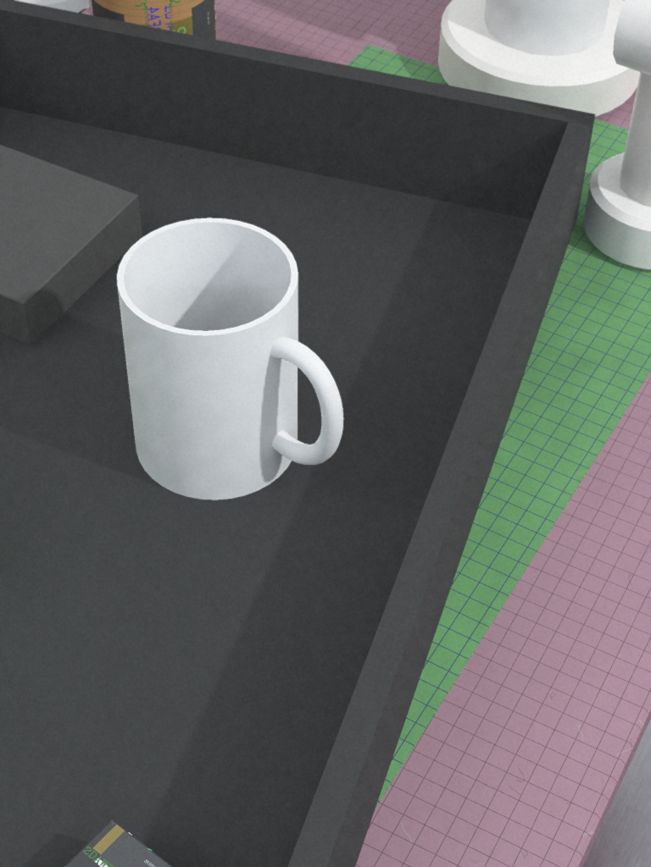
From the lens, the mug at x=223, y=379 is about 0.661 metres away.
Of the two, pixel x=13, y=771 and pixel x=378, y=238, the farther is pixel x=378, y=238.
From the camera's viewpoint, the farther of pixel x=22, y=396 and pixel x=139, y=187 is pixel x=139, y=187.
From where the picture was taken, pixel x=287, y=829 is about 0.598 metres away.
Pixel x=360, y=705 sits 0.555 metres from the camera.
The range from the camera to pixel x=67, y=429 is 0.751 metres.
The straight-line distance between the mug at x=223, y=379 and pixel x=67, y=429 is 0.126 metres.
